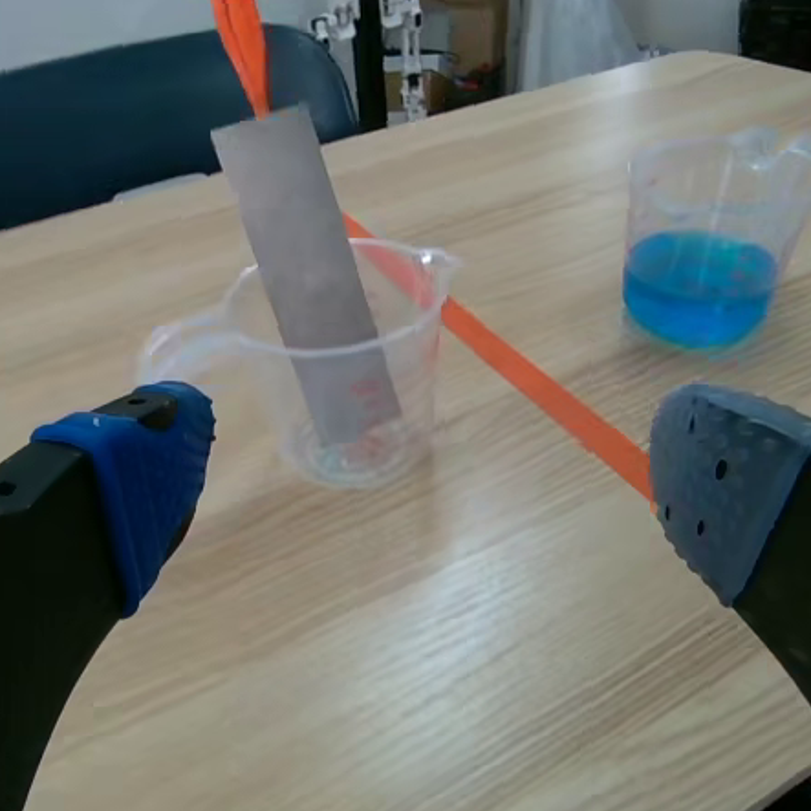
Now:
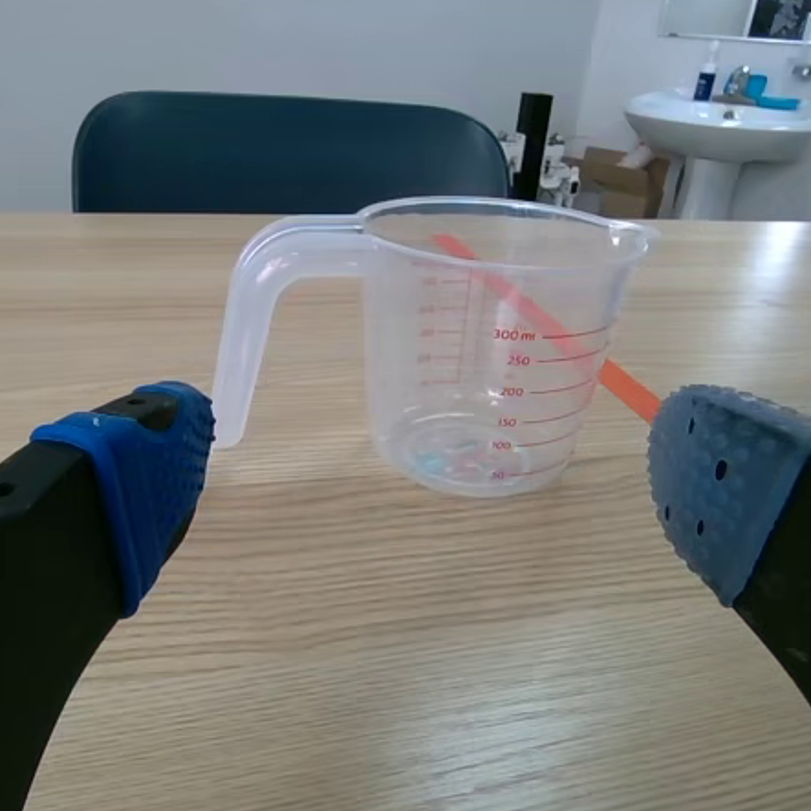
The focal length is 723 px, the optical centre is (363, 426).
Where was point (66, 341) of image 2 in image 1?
[2, 415]
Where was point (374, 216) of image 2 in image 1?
[236, 295]
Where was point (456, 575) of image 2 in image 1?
[367, 559]
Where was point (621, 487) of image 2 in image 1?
[477, 442]
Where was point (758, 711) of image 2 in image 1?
[575, 606]
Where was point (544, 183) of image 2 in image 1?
[387, 23]
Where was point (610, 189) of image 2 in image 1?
[455, 7]
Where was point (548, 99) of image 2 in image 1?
out of view
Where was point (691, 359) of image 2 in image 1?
[525, 284]
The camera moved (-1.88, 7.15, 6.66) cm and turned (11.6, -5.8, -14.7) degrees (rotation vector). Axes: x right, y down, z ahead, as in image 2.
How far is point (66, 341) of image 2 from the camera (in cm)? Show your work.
Same point in image 1: (2, 415)
Lens distortion: small
Corrected for the turn = (2, 415) rotated by (-11.6, 5.8, 14.7) degrees = (83, 479)
Shift in y = 479 - 341 = 138 px
Pixels from centre = 479 - 426 = 53 px
Depth = (focal length × move down - pixels from centre × move ahead) / shift = (723 × 7.15 - 53 × 6.66) / 138 = (5169.45 - 352.98) / 138 = 4816.47 / 138 = 34.9 cm
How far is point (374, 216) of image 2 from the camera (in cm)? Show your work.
Same point in image 1: (236, 295)
Lens distortion: small
Corrected for the turn = (236, 295) rotated by (-11.6, 5.8, 14.7) degrees = (329, 424)
Shift in y = 424 - 216 = 208 px
Pixels from centre = 424 - 426 = -2 px
Depth = (focal length × move down - pixels from centre × move ahead) / shift = (723 × 7.15 - (-2) × 6.66) / 208 = (5169.45 - (-13.32)) / 208 = 5182.77 / 208 = 24.9 cm
